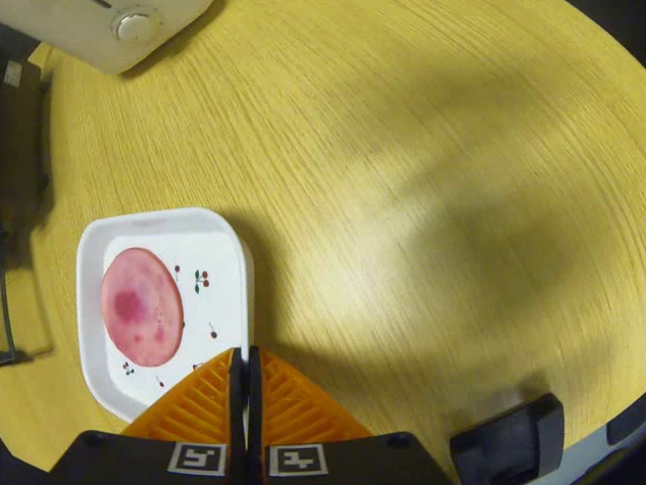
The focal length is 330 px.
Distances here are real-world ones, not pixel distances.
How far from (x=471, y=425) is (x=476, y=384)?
0.090ft

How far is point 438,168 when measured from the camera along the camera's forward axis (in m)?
0.135

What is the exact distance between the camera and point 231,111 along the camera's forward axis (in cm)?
17.3

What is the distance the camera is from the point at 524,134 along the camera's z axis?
0.399 feet

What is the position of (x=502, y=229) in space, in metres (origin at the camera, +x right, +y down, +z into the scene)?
(0.078, -0.005, 0.126)

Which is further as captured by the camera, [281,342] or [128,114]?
[128,114]

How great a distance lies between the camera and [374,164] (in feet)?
0.474

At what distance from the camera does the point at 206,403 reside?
9.5 cm

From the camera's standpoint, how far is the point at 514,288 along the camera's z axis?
0.123 m

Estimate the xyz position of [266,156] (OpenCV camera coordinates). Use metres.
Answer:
(-0.028, -0.051, 0.162)

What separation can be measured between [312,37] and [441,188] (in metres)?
0.128

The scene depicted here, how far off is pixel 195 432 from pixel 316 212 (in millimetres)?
116

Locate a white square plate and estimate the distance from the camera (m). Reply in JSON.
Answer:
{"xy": [216, 253], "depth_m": 0.163}

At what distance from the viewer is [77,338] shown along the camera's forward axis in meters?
0.205

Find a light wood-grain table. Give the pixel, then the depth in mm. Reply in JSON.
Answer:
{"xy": [410, 110], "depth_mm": 140}

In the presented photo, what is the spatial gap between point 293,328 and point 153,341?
0.297 ft

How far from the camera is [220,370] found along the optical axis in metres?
0.120

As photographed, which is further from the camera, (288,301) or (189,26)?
(189,26)
